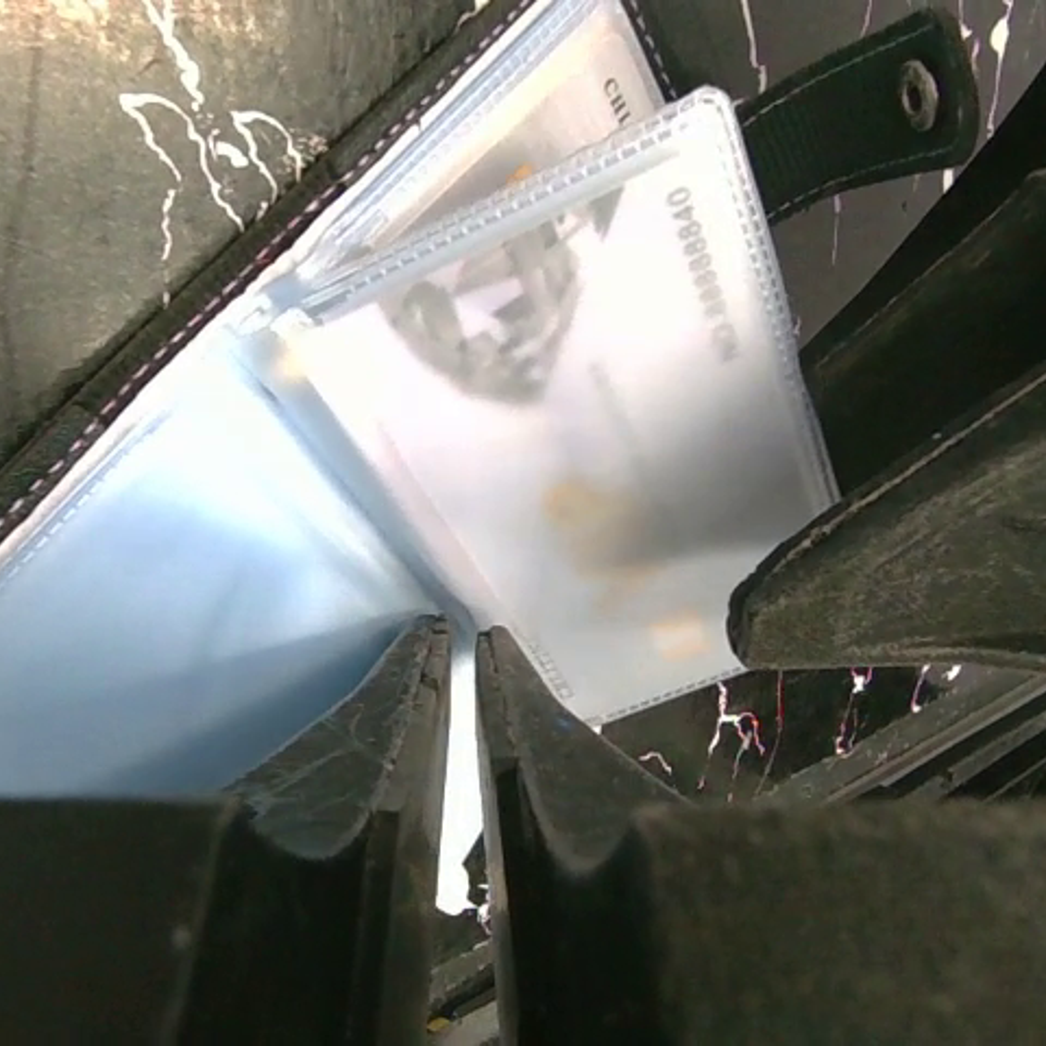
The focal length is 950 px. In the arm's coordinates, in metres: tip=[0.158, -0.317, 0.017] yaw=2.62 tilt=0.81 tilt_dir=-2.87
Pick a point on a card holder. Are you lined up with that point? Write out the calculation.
Card holder: at (110, 611)
Where the gripper would land if lowered straight down: (451, 641)
Offset right in the image ≈ -0.051 m
Offset up in the image ≈ 0.018 m
Image right, in the arm's axes = (cos(yaw), sin(yaw)) = (cos(2.62), sin(2.62)) = (-0.867, 0.498)
Image up, in the arm's axes = (-sin(yaw), cos(yaw)) = (-0.498, -0.867)
Move = offset right × image right + offset up × image up = -0.051 × (-0.867, 0.498) + 0.018 × (-0.498, -0.867) = (0.035, -0.041) m
New position = tip + move = (0.158, -0.317) + (0.035, -0.041) = (0.193, -0.358) m
Length of the move = √(0.035² + (-0.041)²) = 0.054 m
Lined up (within 0.02 m)? 0.054 ≥ 0.02, so no
